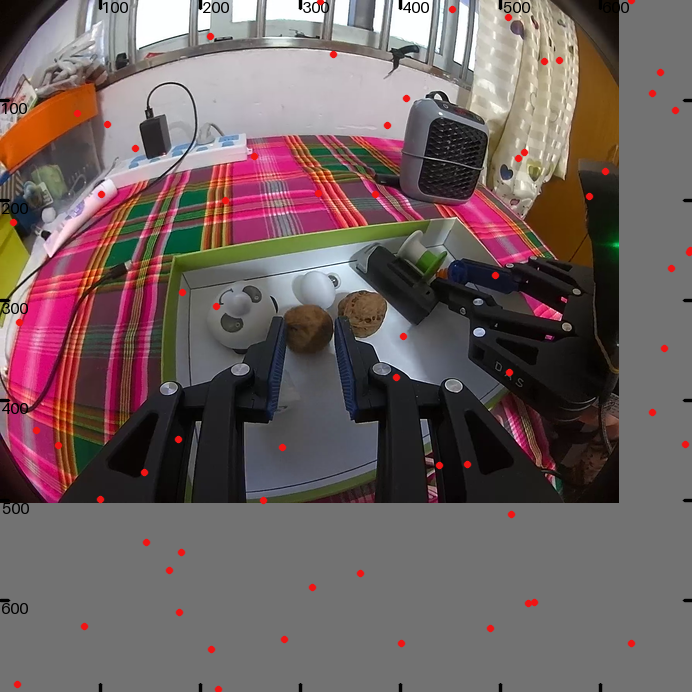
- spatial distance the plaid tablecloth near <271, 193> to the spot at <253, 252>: 12.9 centimeters
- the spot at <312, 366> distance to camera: 13.2 centimeters
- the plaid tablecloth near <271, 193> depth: 26.3 centimeters
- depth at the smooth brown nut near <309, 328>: 12.5 centimeters
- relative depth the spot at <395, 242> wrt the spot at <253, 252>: 2.8 centimeters
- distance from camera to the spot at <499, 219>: 27.7 centimeters
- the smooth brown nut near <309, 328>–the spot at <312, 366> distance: 2.7 centimeters
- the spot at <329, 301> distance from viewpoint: 14.6 centimeters
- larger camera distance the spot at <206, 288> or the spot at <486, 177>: the spot at <486, 177>
